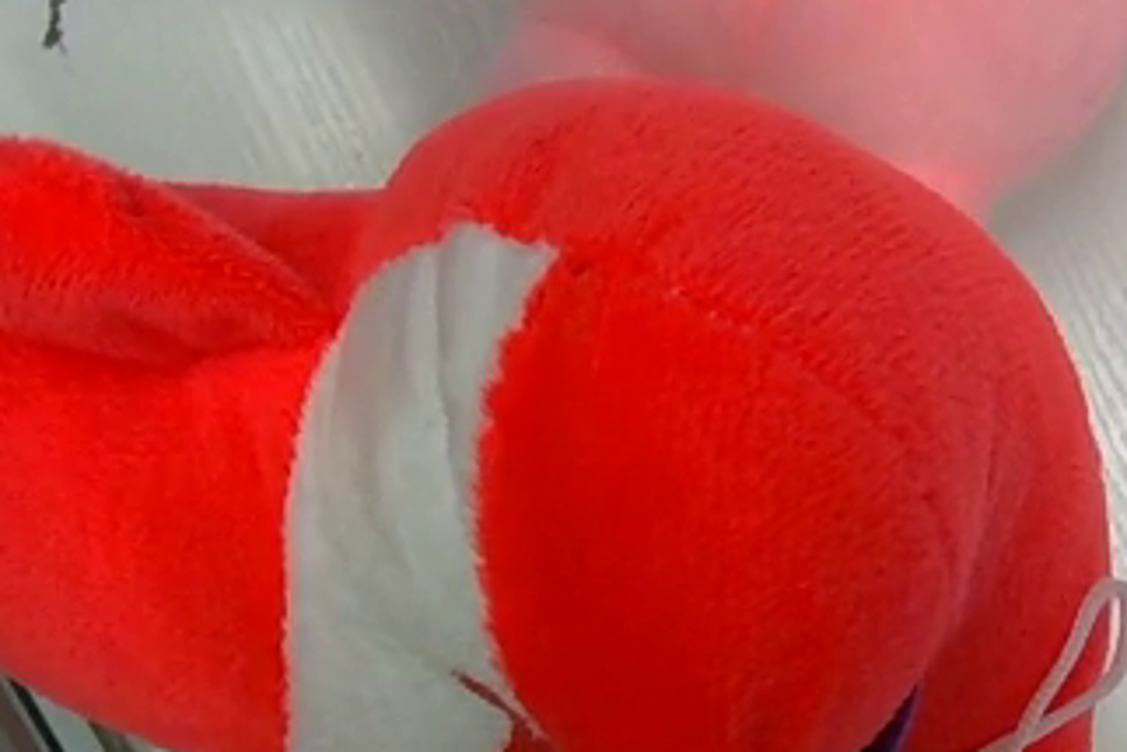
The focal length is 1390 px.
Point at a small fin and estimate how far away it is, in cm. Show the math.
Position in the image: (26, 236)
Endpoints: (77, 347), (120, 174)
Size in the image = sqrt((120 - 77)^2 + (347 - 174)^2) = 178 px
Real size: about 1.8 cm
Depth = focal length * real size / size in the image = 1390 * 1.8 / 178 = 14.1 cm
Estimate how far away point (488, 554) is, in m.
0.114
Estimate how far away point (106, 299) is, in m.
0.136
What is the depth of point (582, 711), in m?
0.111
